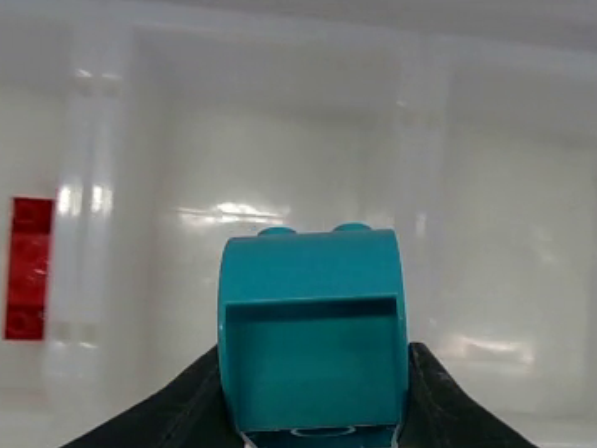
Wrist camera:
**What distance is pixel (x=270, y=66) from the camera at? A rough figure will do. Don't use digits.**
twenty-seven centimetres

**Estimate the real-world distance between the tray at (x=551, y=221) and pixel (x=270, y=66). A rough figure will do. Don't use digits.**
sixteen centimetres

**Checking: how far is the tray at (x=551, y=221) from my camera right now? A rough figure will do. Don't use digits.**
thirty-two centimetres

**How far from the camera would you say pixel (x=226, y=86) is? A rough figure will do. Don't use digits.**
twenty-nine centimetres

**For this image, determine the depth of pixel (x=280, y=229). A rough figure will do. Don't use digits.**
fourteen centimetres

